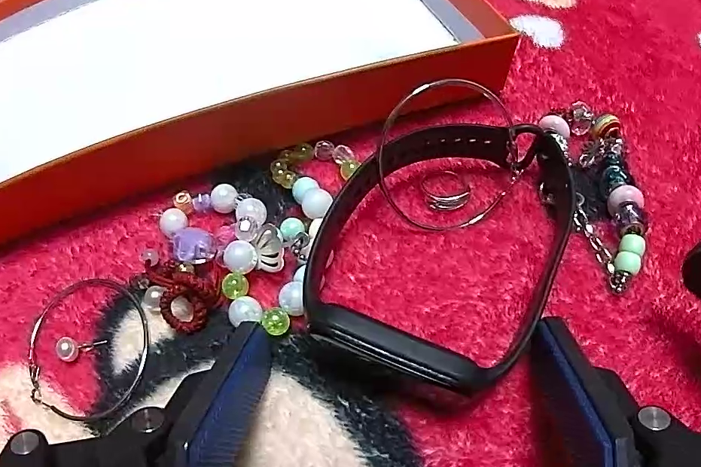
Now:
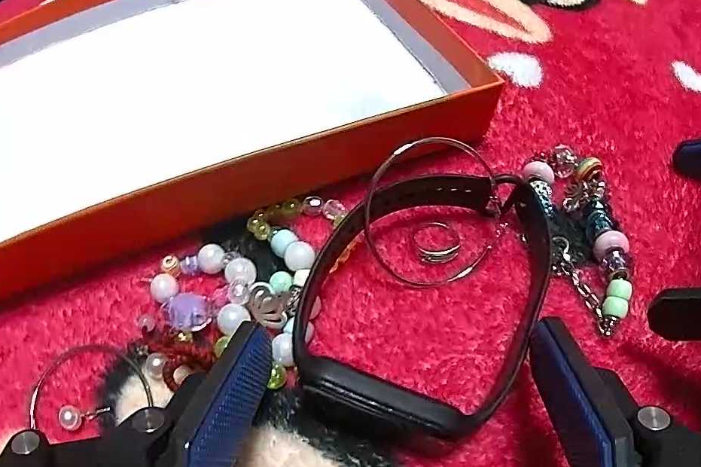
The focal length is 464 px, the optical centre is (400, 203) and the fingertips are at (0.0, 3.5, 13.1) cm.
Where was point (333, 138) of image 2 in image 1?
[346, 78]
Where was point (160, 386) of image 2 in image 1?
[158, 319]
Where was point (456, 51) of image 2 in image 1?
[476, 8]
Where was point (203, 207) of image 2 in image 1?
[216, 144]
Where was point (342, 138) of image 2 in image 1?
[355, 79]
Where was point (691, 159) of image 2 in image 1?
out of view
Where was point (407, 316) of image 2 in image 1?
[411, 259]
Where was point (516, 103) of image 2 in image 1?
[536, 62]
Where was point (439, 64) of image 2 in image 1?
[456, 18]
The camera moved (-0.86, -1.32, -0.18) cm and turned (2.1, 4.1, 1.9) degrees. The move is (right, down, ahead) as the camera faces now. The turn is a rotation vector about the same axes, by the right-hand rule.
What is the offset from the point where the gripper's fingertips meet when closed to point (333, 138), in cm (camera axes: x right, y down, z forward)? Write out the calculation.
Same point in image 1: (346, 78)
Lens distortion: small
With the camera's turn undone = (346, 78) rotated by (-2.1, -4.1, -1.9) degrees = (309, 97)
Shift in y = 97 - 138 = -41 px
Pixels from centre = 97 - 203 = -106 px
Depth = (focal length · move down - pixels from centre · move ahead) / shift = (464 · (-1.32) - (-106) · (-0.18)) / (-41) = (-612.48 - 19.08) / (-41) = -631.56 / (-41) = 15.4 cm
Right of the camera = (x - centre x) · depth / focal length = (333 - 400) · 15.4 / 464 = -2.2 cm
Down from the camera = (y - centre y) · depth / focal length = (138 - 203) · 15.4 / 464 = -2.2 cm
Offset = (right, down, depth) - fingertips = (-2.2, -2.2, 15.4) - (0.0, 3.5, 13.1) = (-2.2, -5.7, 2.3) cm
Between the fingers? no
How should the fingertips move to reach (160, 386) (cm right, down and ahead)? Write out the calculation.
Same point in image 1: (158, 319)
Lens distortion: too large to triangulate
Estimated depth ≈ 12.1 cm
Right of the camera ≈ -7.4 cm
Down from the camera ≈ 5.6 cm
Offset = (right, down, depth) - fingertips = (-7.4, 5.6, 12.1) - (0.0, 3.5, 13.1) = (-7.4, 2.1, -1.0) cm
Between the fingers? no
